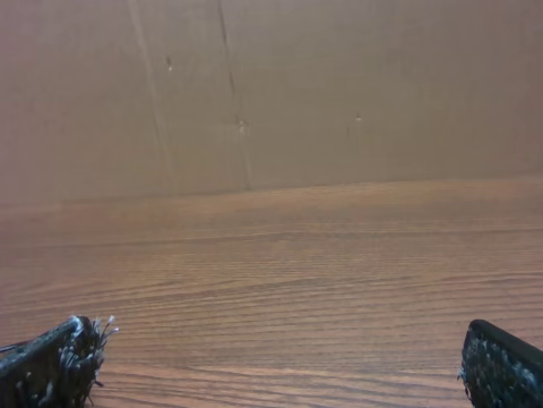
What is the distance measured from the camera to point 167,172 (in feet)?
2.210

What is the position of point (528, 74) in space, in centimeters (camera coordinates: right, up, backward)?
(36.6, 18.4, -50.1)

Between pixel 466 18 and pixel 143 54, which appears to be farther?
pixel 143 54

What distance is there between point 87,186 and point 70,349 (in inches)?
27.89

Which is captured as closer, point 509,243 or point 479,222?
point 509,243

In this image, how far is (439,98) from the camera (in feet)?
1.761

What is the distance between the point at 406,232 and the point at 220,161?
1.115 ft

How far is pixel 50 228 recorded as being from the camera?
2.080ft

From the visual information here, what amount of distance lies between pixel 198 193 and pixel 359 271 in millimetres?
369

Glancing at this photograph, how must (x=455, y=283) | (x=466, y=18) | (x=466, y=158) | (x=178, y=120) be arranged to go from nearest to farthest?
(x=455, y=283), (x=466, y=18), (x=466, y=158), (x=178, y=120)

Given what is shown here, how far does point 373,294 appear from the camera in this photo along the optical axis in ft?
1.208

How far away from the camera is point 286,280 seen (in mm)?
411

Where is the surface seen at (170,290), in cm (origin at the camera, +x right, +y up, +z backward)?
(-11.6, -10.0, -42.7)

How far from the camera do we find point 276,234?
19.88 inches

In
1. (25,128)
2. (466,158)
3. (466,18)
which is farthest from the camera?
(25,128)

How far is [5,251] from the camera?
0.583 m

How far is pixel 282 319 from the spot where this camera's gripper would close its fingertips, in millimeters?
276

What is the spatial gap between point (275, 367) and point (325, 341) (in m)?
0.050

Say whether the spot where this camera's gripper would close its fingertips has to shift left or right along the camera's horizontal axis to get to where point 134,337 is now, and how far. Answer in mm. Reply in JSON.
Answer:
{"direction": "left", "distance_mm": 139}

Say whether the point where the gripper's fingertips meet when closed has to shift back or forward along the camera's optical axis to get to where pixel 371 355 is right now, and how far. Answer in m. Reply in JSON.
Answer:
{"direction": "forward", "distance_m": 0.209}

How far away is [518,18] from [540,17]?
0.087ft

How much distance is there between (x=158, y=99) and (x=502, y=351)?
0.625 metres

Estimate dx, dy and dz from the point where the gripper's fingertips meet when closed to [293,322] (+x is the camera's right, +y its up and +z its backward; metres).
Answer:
(0.018, -0.079, -0.257)

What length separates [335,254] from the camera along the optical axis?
1.450 ft

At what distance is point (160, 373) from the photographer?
1.055 ft

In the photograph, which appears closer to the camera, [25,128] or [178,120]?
[178,120]

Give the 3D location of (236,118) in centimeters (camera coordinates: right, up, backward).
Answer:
(-5.6, 14.1, -60.8)
